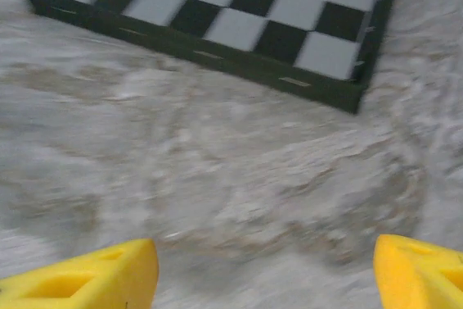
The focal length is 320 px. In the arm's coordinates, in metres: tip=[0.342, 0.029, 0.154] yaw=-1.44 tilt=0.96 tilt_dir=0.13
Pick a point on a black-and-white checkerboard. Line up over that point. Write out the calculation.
Black-and-white checkerboard: pixel (221, 0)
Spot straight below the gripper: (268, 287)
Gap right in the picture ≈ -0.037 m
Gap up in the picture ≈ 0.230 m
Picture right, in the arm's axes = (cos(yaw), sin(yaw)) = (cos(-1.44), sin(-1.44)) = (0.130, -0.991)
Picture up, in the arm's axes = (-sin(yaw), cos(yaw)) = (0.991, 0.130)
Move = gap right * picture right + gap up * picture up = -0.037 * (0.130, -0.991) + 0.230 * (0.991, 0.130) = (0.223, 0.067) m
Goal = tip + move = (0.342, 0.029) + (0.223, 0.067) = (0.565, 0.096) m
Distance to move = sqrt(0.223^2 + 0.067^2) = 0.233 m
Lined up to begin with (within 0.02 m)? 0.233 >= 0.02, so no
